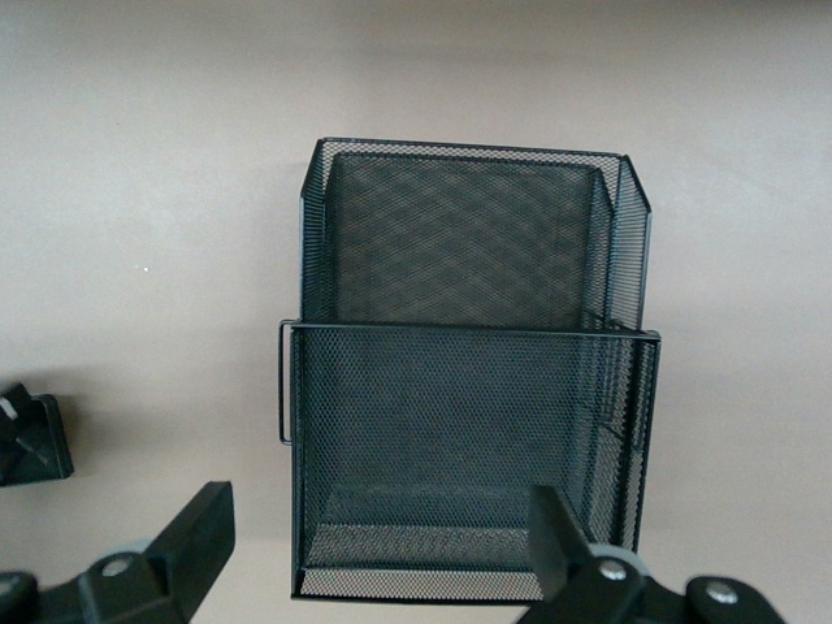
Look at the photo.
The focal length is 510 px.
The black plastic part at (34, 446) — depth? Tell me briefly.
The z-distance from the camera to the black plastic part at (34, 446) is 464 mm.

